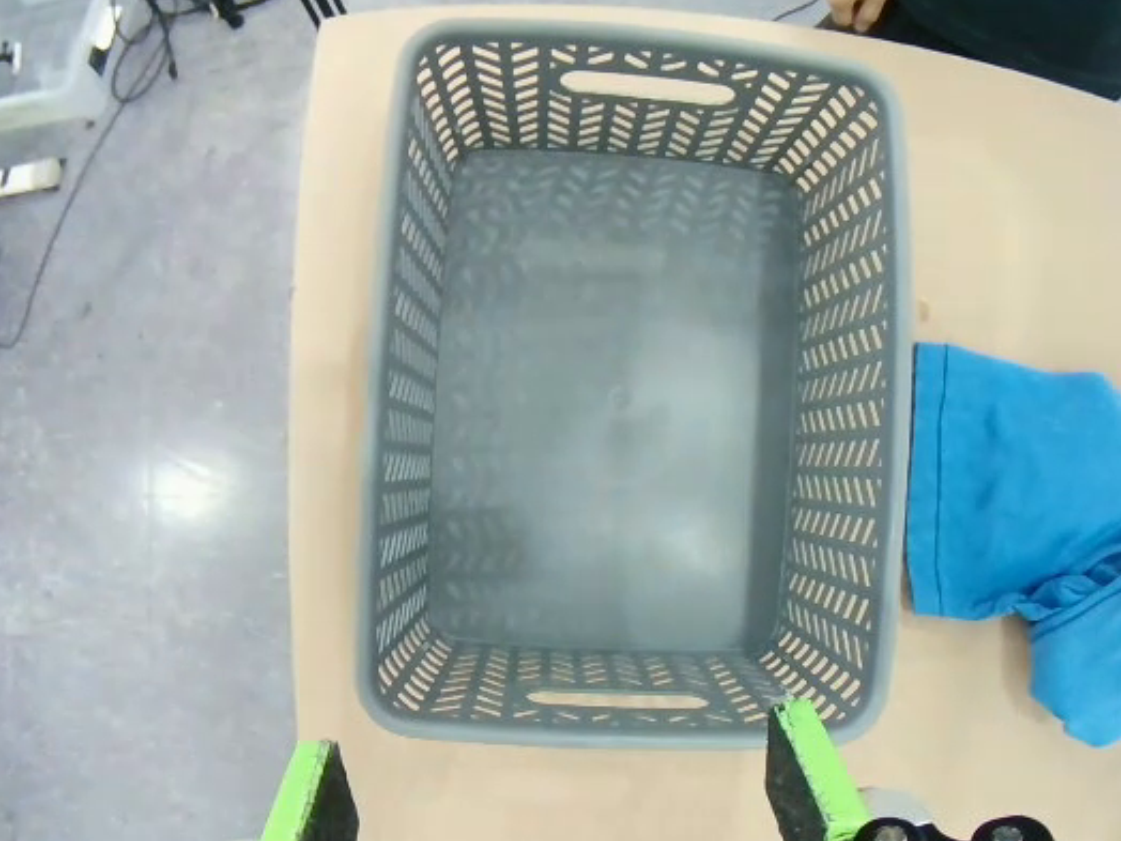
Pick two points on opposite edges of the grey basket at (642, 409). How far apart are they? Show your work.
Real span ~ 22.1 cm
Edges: (372, 374), (908, 401)
Apparent span = sqrt((908 - 372)**2 + (401 - 374)**2) = 537 px
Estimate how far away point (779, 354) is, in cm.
42.2
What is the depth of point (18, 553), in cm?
126.8
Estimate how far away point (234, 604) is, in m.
1.288
